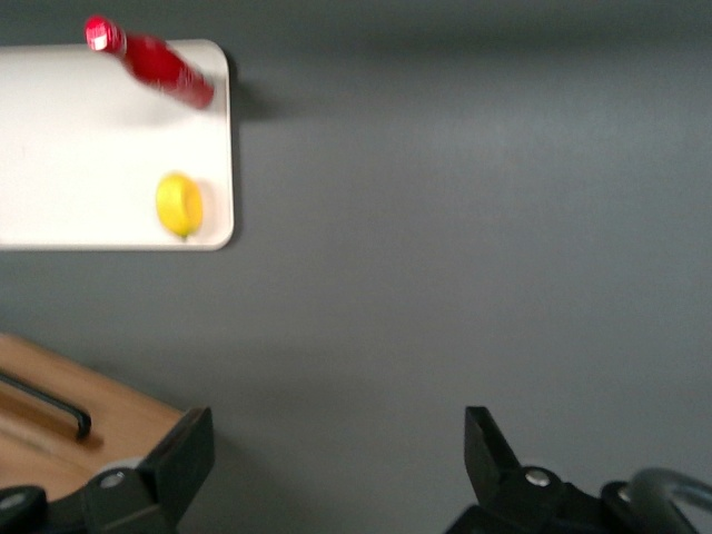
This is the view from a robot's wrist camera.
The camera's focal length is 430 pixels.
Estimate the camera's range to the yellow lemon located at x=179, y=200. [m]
0.53
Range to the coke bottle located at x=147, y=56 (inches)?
17
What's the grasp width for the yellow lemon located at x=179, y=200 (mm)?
56
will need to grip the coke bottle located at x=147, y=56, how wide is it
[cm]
5
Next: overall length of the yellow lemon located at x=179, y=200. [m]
0.08
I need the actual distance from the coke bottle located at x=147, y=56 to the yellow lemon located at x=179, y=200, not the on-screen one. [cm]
16
